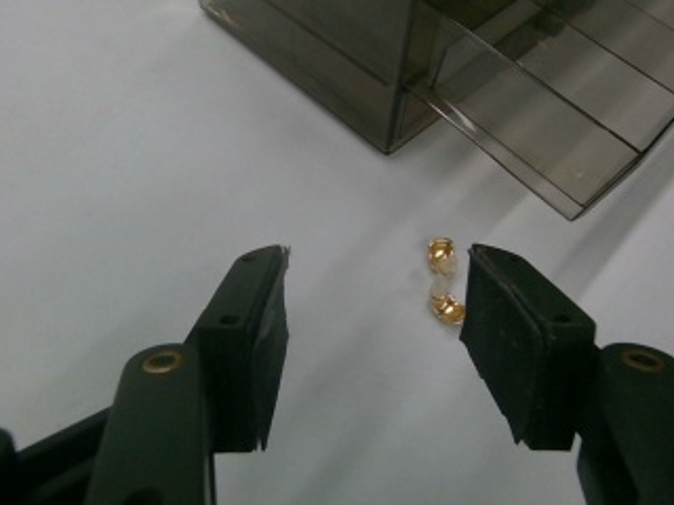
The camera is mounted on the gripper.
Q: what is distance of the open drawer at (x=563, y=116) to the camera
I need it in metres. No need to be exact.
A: The camera is 0.13 m from the open drawer at (x=563, y=116).
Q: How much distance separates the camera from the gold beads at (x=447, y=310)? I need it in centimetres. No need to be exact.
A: Its depth is about 16 cm.
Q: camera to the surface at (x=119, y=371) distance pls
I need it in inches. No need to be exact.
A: I'd estimate 6 in.
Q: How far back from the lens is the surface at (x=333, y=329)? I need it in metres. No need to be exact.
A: Approximately 0.16 m.
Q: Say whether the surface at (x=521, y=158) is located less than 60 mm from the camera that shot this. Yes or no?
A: no
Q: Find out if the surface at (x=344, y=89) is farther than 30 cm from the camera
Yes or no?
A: no
